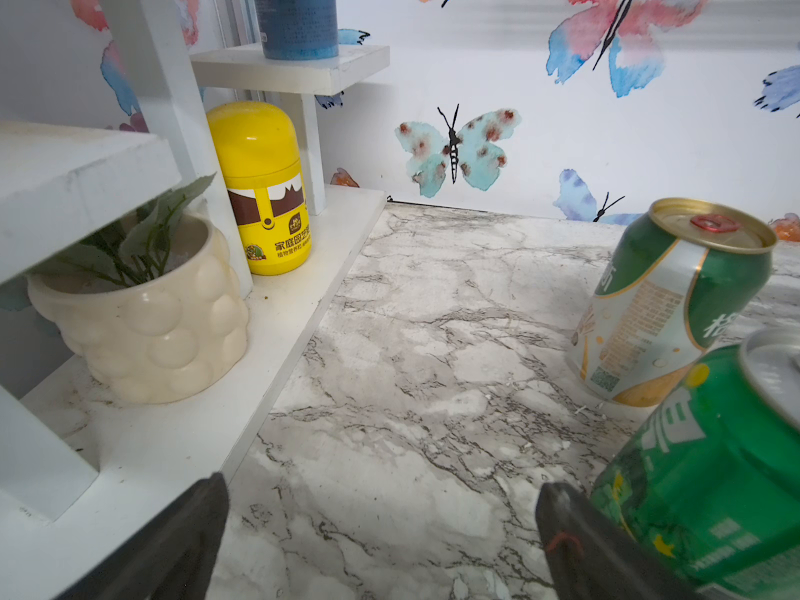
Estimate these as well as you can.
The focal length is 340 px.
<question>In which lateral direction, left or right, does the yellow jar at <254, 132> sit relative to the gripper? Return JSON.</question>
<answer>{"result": "left"}</answer>
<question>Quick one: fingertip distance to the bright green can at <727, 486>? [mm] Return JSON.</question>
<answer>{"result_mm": 110}</answer>
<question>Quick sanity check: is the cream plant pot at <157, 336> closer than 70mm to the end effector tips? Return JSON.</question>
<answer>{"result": false}</answer>
